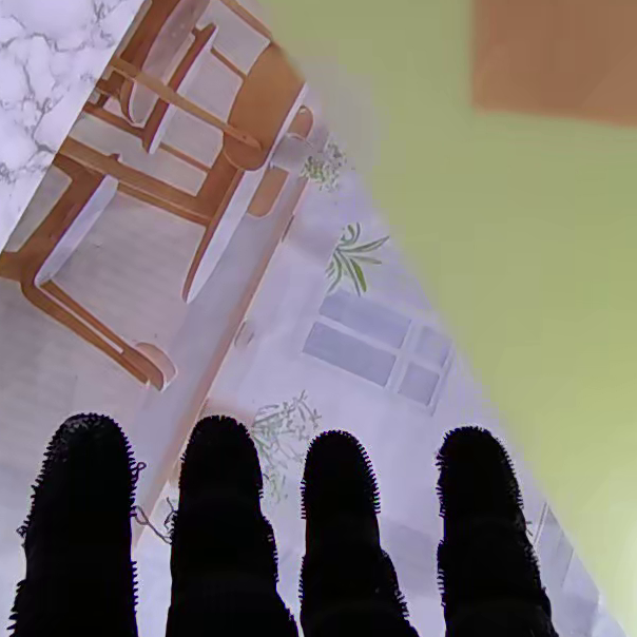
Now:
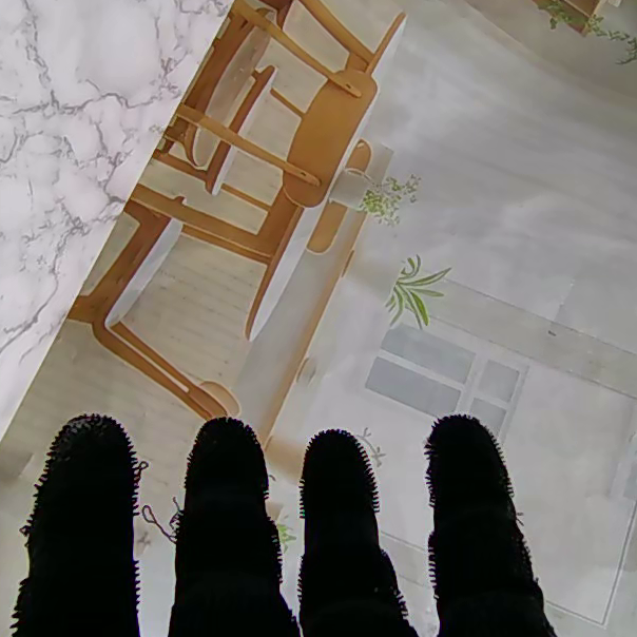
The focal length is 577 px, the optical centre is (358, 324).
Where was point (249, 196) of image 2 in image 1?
[188, 157]
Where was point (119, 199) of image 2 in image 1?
[48, 149]
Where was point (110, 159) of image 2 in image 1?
[38, 105]
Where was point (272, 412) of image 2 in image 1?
[209, 375]
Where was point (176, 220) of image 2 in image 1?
[111, 178]
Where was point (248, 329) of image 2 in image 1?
[185, 291]
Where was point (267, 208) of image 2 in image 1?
[206, 169]
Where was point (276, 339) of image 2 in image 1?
[214, 301]
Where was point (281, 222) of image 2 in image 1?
[220, 184]
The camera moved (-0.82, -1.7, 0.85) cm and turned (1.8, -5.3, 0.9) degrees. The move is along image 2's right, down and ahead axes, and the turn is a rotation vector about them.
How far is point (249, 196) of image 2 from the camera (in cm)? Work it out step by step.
Match in image 1: (188, 157)
Lens distortion: small
Without the rotation = (188, 157) rotated by (-1.8, 5.3, -0.9) degrees = (243, 182)
Shift in y = 182 - 196 = -14 px
Pixels from centre = 182 - 324 = -142 px
Depth = (focal length × move down - pixels from centre × move ahead) / shift = (577 × (-1.7) - (-142) × 0.85) / (-14) = (-980.9 - (-120.7)) / (-14) = -860.2 / (-14) = 61.4 cm
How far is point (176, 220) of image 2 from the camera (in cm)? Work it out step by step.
Match in image 1: (111, 178)
Lens distortion: small
Without the rotation = (111, 178) rotated by (-1.8, 5.3, -0.9) degrees = (171, 205)
Shift in y = 205 - 220 = -15 px
Pixels from centre = 205 - 324 = -119 px
Depth = (focal length × move down - pixels from centre × move ahead) / shift = (577 × (-1.7) - (-119) × 0.85) / (-15) = (-980.9 - (-101.15)) / (-15) = -879.75 / (-15) = 58.6 cm
